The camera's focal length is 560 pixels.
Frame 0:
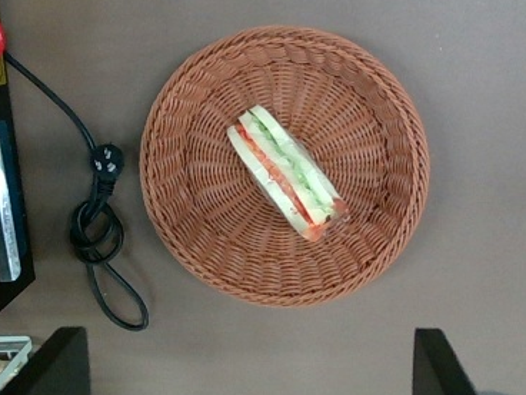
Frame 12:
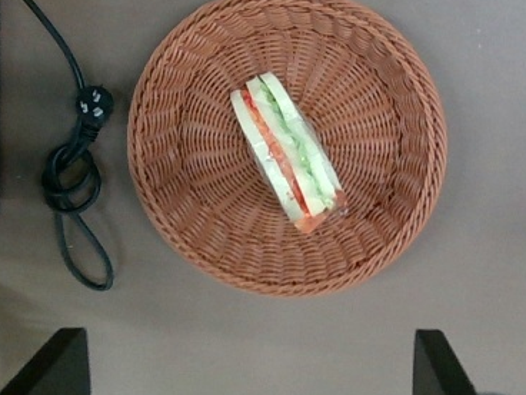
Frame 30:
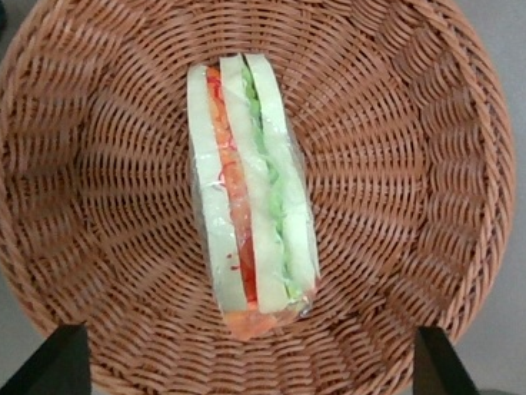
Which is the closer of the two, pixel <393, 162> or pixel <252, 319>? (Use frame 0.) Pixel <393, 162> is closer.
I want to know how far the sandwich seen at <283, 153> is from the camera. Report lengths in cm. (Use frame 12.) It's 46.3 cm away.
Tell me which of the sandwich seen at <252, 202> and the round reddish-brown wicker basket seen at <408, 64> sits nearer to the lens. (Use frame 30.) The sandwich, I think.
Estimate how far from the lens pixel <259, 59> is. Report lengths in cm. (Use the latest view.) That's 29.9 cm.
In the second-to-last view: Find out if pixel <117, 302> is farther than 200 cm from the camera No
